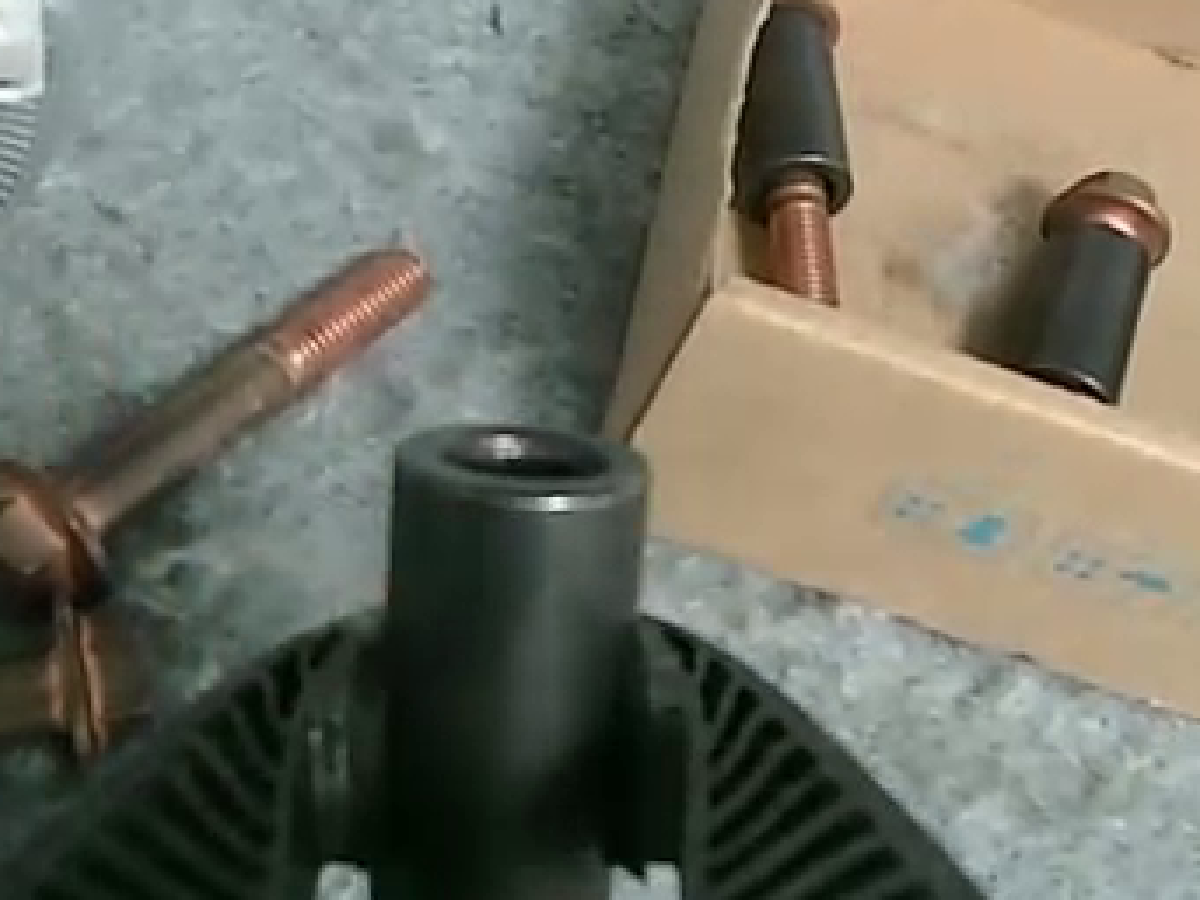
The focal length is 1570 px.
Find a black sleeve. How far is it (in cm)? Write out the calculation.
Position in the image: (505, 635)
Opposite edges: (386, 685), (630, 699)
Apparent size = sqrt((630 - 386)**2 + (699 - 685)**2) = 244 px
Physical size ~ 1.8 cm
Depth = focal length * physical size / apparent size = 1570 * 1.8 / 244 = 11.6 cm
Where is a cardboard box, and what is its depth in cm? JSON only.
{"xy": [1110, 530], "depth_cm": 19.3}
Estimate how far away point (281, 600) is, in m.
0.20
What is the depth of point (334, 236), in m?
0.23
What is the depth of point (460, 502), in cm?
11.0
